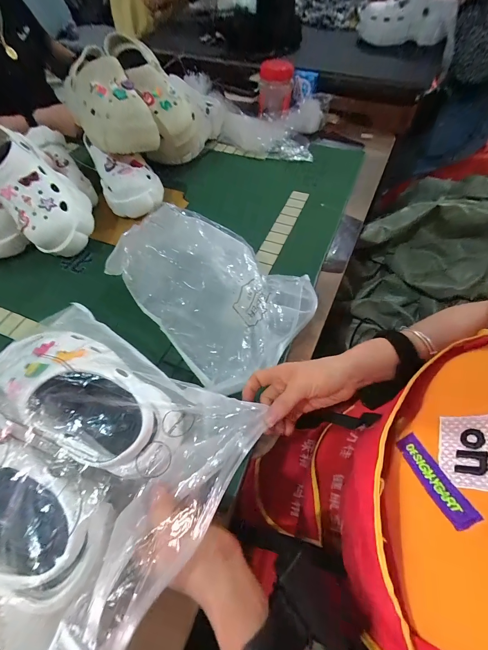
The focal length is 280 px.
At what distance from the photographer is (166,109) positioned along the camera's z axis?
60.2 cm

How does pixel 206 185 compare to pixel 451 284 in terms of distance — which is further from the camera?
pixel 206 185

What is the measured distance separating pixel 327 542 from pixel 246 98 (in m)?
1.073

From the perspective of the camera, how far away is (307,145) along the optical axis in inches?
31.40

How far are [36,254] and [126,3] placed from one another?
4.588ft

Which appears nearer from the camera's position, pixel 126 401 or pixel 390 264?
pixel 126 401

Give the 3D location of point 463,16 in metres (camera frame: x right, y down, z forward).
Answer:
(0.705, -0.989, 0.906)

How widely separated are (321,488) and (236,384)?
7.69 inches

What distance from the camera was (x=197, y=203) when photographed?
786mm

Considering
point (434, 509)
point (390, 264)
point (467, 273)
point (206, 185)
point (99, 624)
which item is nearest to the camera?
point (434, 509)

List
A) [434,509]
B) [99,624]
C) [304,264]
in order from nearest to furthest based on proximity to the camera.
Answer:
[434,509] → [99,624] → [304,264]

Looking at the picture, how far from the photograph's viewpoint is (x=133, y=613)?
19.6 centimetres

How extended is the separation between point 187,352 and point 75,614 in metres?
0.267

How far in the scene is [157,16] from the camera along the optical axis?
1138mm

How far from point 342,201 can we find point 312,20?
2.740ft

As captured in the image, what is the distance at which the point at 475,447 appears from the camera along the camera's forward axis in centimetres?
16.4

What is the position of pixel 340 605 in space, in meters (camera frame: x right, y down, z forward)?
(0.092, 0.267, 0.269)

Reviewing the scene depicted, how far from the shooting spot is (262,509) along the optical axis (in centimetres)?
43.9

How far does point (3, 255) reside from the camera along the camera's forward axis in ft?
1.758

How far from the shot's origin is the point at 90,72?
21.66 inches

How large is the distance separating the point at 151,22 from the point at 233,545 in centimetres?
178.7

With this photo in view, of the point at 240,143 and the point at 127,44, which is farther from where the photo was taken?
the point at 240,143

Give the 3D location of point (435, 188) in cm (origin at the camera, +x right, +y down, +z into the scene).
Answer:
(68.2, -48.4, 100.3)
